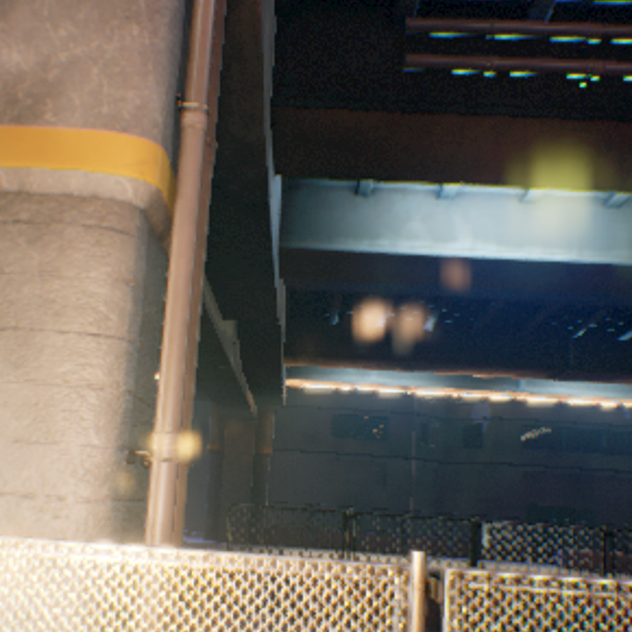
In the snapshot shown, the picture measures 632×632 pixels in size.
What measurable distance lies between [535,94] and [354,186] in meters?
5.90

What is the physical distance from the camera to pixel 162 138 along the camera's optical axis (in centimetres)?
546

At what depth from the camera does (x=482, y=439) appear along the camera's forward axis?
47.0 meters

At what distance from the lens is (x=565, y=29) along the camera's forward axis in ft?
32.9

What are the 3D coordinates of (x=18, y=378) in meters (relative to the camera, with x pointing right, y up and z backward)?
(-2.12, -0.46, -4.77)

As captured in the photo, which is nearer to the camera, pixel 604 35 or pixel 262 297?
pixel 604 35

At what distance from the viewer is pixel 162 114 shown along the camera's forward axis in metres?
5.48

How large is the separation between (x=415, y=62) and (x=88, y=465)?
734 centimetres

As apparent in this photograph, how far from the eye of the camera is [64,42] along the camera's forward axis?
5387mm

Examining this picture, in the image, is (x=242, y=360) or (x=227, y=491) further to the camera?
(x=227, y=491)

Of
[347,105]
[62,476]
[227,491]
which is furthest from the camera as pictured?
[227,491]

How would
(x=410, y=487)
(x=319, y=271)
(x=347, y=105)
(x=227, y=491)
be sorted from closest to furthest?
(x=347, y=105) < (x=319, y=271) < (x=227, y=491) < (x=410, y=487)

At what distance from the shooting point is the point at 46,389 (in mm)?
4755

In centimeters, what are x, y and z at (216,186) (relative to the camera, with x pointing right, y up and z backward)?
(-151, 185, -1048)

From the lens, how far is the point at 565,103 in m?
10.2

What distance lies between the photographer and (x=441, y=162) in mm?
11355

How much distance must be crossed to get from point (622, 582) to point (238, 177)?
8.23m

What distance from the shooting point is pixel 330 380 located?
31.3m

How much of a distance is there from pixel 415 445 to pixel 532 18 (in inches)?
1522

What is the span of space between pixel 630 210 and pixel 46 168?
13.7 m

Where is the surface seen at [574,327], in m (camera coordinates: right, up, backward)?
(9.21, -0.62, -26.07)

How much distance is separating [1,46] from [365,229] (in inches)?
417

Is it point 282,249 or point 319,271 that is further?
point 319,271
